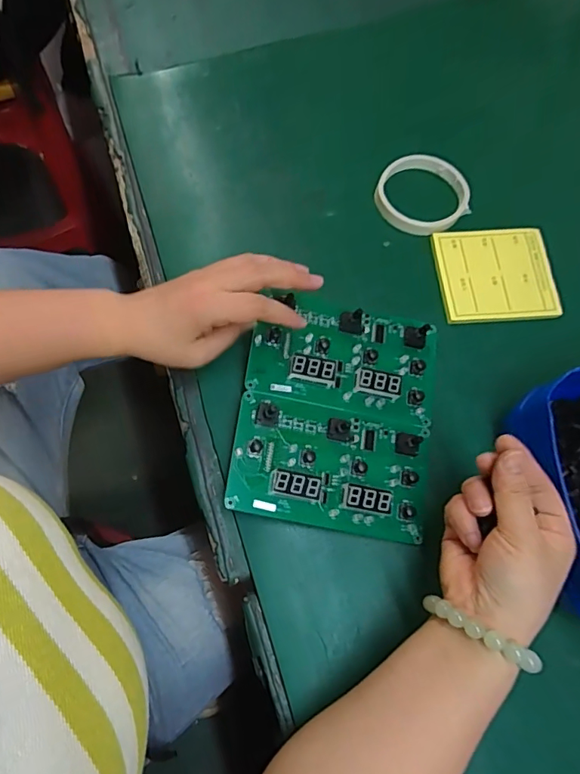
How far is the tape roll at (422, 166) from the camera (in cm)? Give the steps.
Opposite edges: (373, 195), (471, 195)
Actual span ≈ 9.8 cm
Span in the image = 471 − 373 = 98 px
Focal length ≈ 480 px
Distance from the camera = focal length × actual span ÷ span in the image = 480 × 9.8 ÷ 98 = 48.0 cm
